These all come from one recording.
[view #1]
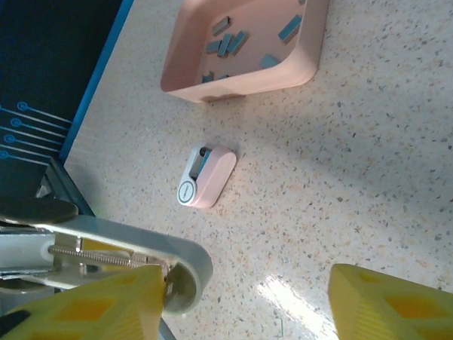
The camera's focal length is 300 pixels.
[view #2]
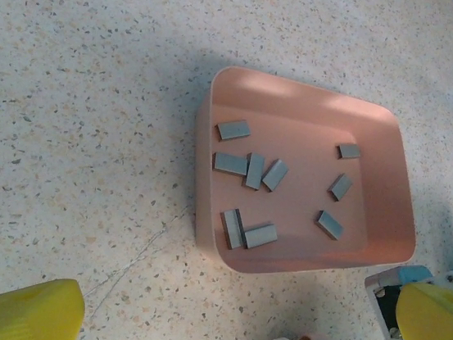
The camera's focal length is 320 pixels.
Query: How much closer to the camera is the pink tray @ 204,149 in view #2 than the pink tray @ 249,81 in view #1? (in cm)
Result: 5.4cm.
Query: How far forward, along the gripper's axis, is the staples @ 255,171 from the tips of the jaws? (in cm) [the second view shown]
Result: 15.0cm.
